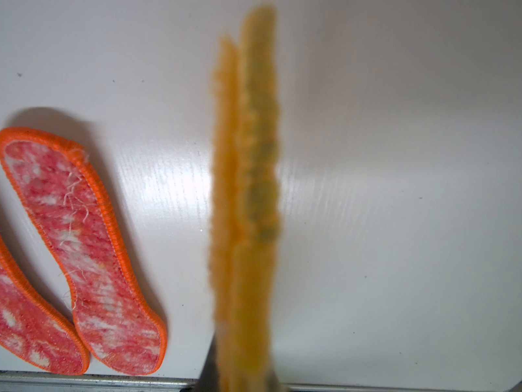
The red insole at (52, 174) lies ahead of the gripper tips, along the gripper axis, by 4.8 cm.
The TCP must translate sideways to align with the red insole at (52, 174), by 10.2 cm to the left.
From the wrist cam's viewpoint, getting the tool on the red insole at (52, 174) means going up.
